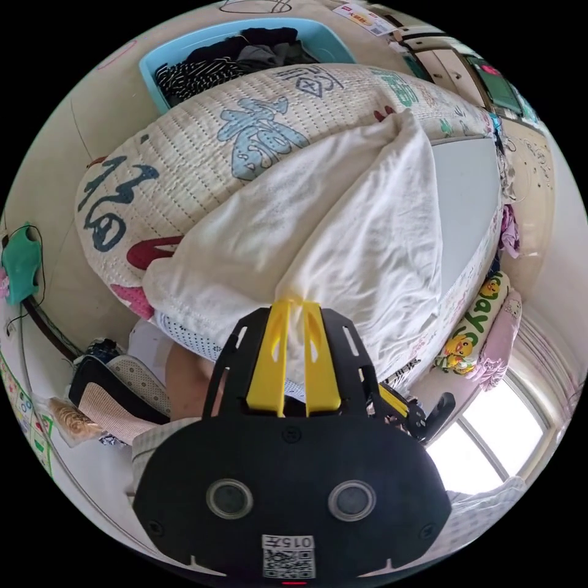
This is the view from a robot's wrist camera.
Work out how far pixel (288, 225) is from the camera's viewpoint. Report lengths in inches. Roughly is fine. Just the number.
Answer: 5
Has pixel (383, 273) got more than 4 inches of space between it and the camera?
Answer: yes
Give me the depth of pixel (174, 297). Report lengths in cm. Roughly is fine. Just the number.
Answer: 11
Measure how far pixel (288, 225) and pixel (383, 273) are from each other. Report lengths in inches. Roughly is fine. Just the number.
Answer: 5
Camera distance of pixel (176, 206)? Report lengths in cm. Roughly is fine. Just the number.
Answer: 10
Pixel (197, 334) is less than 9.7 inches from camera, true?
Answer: yes
